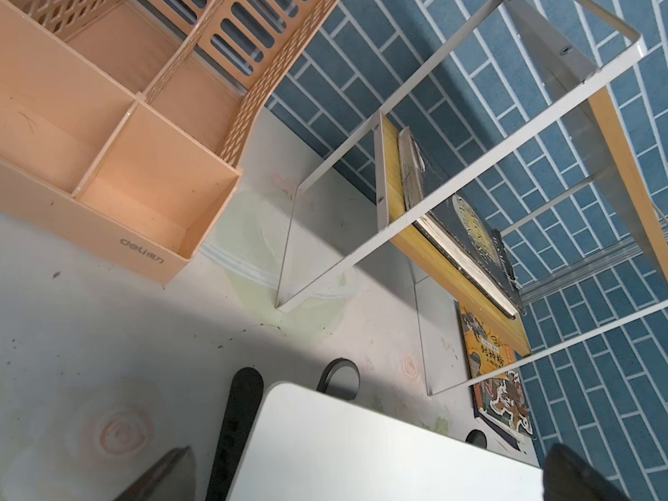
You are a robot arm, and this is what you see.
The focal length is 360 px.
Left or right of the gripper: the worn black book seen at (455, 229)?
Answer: Right
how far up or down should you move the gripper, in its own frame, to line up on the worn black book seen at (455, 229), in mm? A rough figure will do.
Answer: Down by 70 mm
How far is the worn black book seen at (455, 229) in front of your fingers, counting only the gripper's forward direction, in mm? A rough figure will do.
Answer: 267 mm
